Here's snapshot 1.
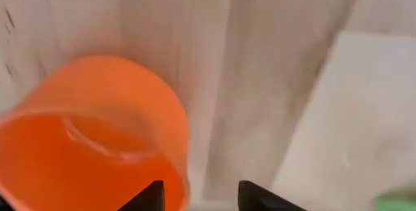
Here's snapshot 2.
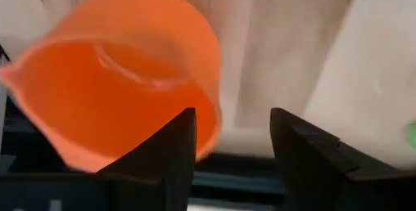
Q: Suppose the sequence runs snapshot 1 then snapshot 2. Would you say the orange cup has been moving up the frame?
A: yes
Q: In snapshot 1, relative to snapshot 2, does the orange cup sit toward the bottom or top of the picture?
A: bottom
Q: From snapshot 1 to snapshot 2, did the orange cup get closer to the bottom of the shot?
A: no
